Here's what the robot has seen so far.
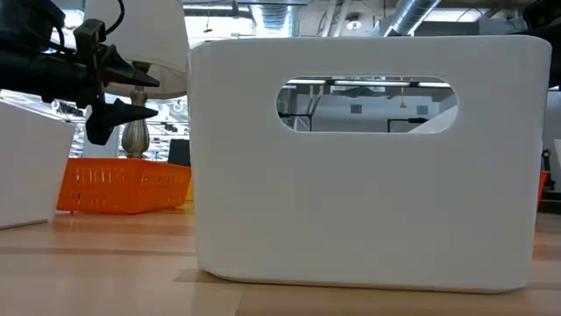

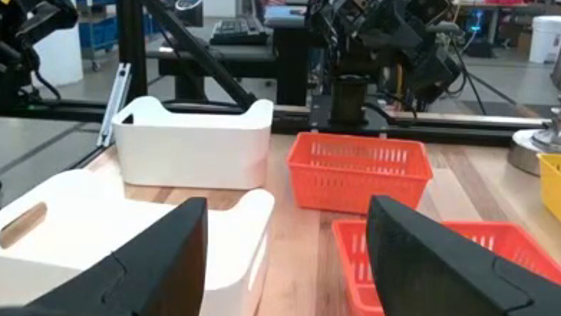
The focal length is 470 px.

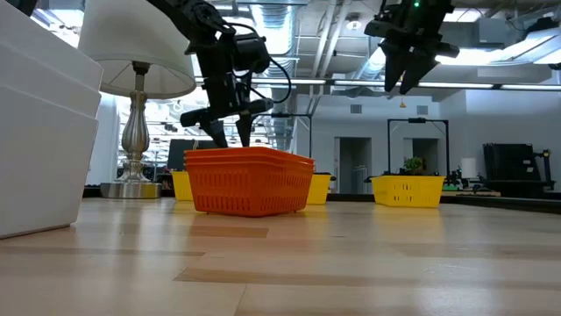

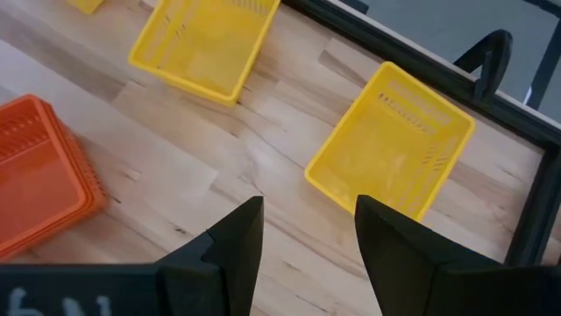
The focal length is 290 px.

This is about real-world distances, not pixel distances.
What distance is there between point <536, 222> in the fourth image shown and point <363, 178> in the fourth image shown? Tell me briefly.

Roughly 19.6 cm.

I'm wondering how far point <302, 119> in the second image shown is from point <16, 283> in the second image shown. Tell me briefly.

Somewhere around 56.0 cm.

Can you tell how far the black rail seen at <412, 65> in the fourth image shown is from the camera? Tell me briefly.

Maybe 35.2 cm.

